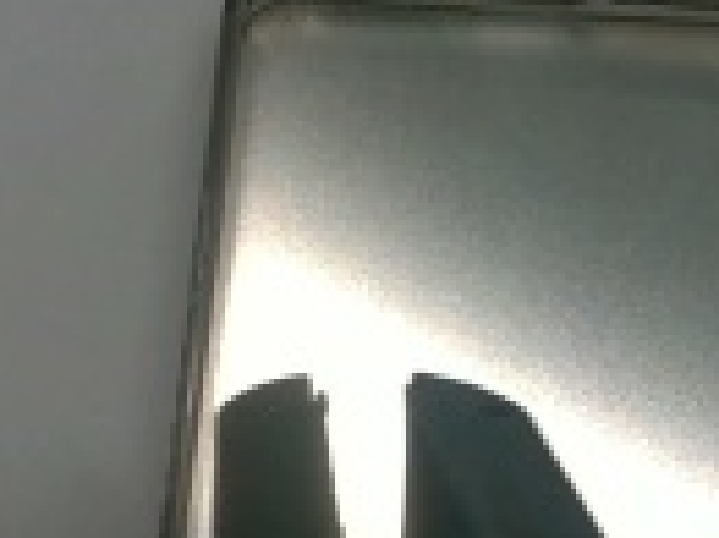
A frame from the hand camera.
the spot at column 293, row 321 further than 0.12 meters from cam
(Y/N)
Y.

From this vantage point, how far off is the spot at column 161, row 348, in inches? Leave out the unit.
6.0

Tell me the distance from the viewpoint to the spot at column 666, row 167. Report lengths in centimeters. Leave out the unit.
16.3

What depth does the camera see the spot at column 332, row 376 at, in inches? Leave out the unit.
5.9

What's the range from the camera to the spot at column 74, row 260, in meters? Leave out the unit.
0.156

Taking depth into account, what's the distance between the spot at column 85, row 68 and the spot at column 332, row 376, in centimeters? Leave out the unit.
5.6

